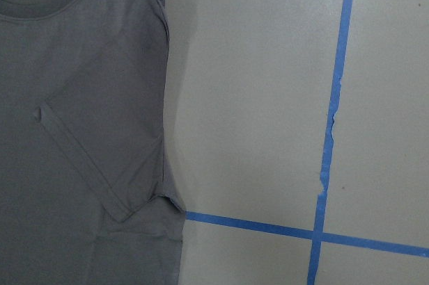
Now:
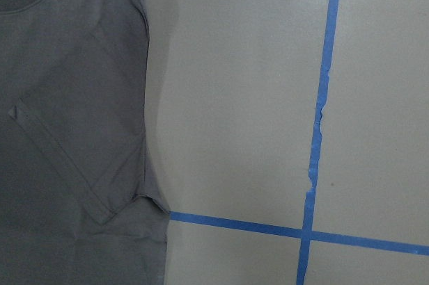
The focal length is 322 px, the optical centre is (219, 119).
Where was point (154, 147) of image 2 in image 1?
[172, 148]
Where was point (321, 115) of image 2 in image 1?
[333, 121]
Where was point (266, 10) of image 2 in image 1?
[281, 20]
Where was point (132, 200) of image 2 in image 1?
[150, 200]
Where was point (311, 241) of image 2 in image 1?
[322, 242]
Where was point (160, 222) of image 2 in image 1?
[176, 221]
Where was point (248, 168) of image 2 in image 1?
[262, 171]
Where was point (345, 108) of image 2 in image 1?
[356, 115]
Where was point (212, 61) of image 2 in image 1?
[229, 68]
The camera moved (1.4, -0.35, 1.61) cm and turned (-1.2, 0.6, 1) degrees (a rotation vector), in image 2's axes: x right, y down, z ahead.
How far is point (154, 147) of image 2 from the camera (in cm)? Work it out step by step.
Same point in image 1: (172, 148)
Lens distortion: small
Without the rotation = (172, 148) rotated by (1.2, -0.6, -1) degrees = (169, 142)
Shift in x = 169 − 154 = 15 px
Pixels from centre = 169 − 219 = -50 px
Depth = (focal length × move right − pixels from centre × move ahead) / shift = (322 × 1.4 − (-50) × 1.61) / 15 = (450.8 − (-80.5)) / 15 = 531.3 / 15 = 35.4 cm
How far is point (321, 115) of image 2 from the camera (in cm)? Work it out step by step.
Same point in image 1: (333, 121)
Lens distortion: small
Without the rotation = (333, 121) rotated by (1.2, -0.6, -1) degrees = (329, 112)
Shift in x = 329 − 321 = 8 px, too small to triangulate
Depth by eye ≈ 34.2 cm
